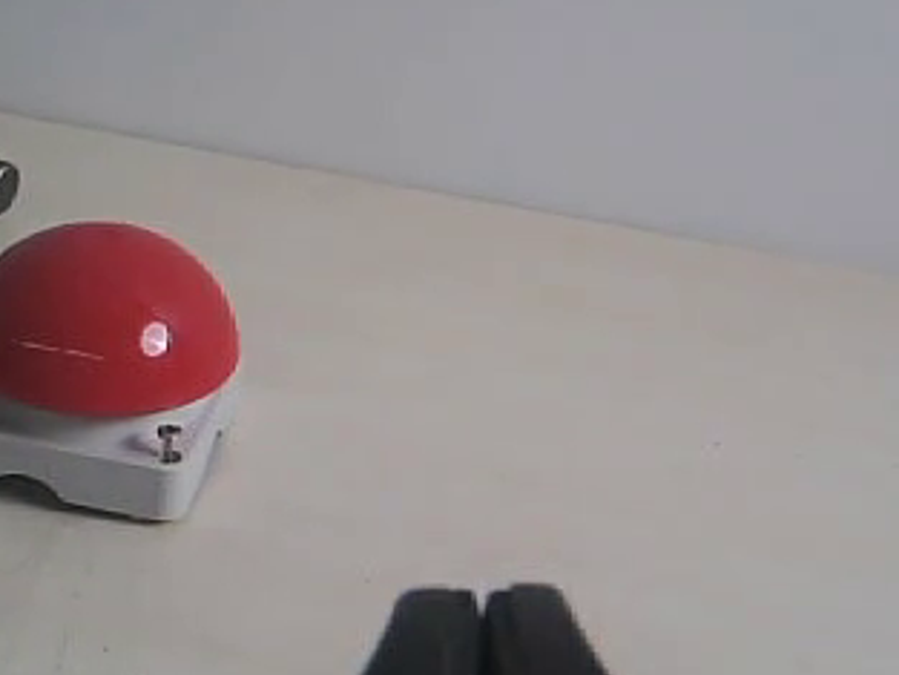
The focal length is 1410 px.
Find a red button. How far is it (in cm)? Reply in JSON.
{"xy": [90, 317], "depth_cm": 42.7}
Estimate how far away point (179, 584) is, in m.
0.42
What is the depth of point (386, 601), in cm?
43.1
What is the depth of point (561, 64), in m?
0.68
